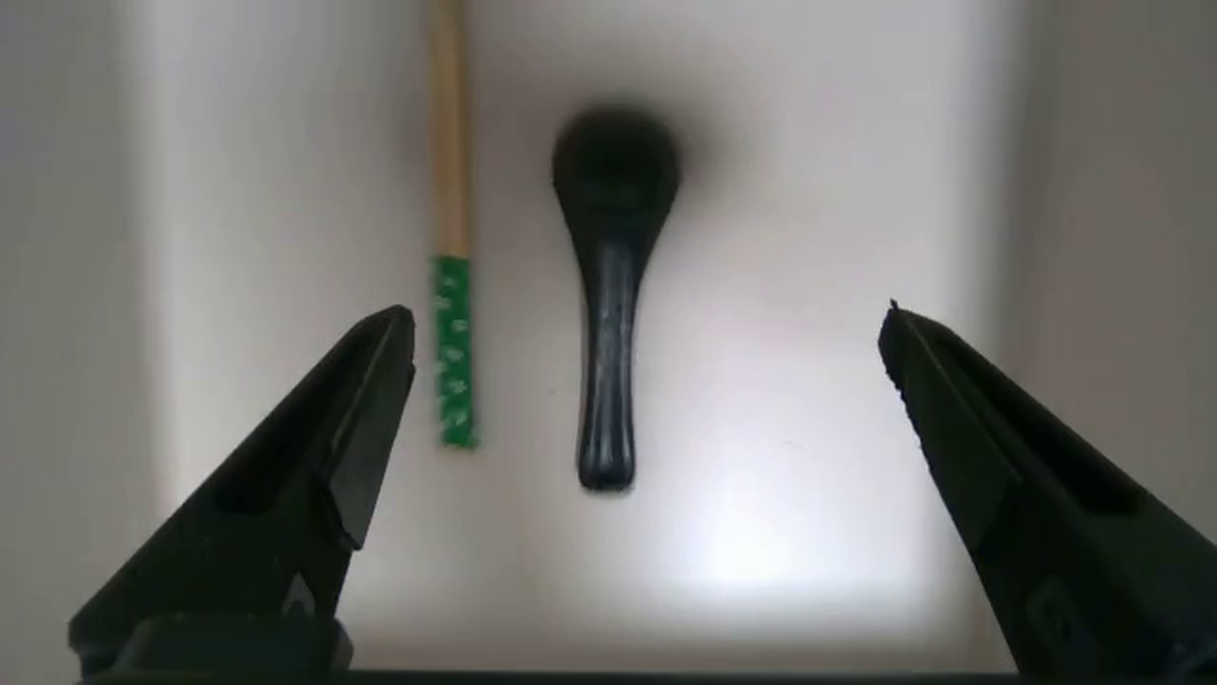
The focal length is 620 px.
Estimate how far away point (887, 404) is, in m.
0.253
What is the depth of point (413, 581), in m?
0.267
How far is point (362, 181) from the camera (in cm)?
23.3
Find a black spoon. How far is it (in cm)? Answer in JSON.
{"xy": [609, 307], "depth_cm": 22.1}
